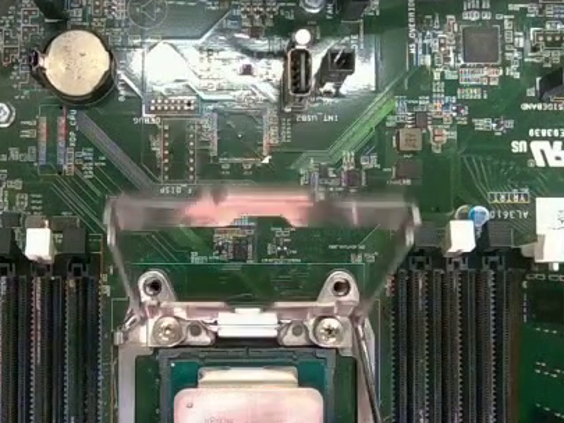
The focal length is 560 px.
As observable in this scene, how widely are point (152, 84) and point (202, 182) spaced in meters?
0.034

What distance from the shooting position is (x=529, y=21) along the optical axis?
182 mm

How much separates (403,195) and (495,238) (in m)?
0.029

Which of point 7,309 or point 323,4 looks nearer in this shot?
point 7,309

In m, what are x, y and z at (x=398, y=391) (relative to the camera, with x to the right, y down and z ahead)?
(0.034, 0.053, 0.166)

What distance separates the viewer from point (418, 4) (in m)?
0.178

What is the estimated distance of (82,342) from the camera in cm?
15.6

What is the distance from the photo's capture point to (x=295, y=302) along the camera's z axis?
0.165 meters

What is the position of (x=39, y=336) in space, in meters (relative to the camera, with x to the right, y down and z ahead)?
(-0.071, 0.037, 0.154)

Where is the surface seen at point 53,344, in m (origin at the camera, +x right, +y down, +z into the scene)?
(-0.067, 0.039, 0.154)

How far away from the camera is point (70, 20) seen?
0.165m

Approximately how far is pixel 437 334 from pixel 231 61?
0.102 metres

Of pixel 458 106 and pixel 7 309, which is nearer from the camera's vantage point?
pixel 7 309

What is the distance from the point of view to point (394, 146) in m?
0.174

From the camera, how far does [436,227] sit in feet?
0.563

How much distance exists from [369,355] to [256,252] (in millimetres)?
45

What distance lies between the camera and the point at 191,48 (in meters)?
0.169

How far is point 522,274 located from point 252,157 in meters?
0.084

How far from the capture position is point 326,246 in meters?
0.168

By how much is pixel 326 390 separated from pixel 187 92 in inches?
3.84
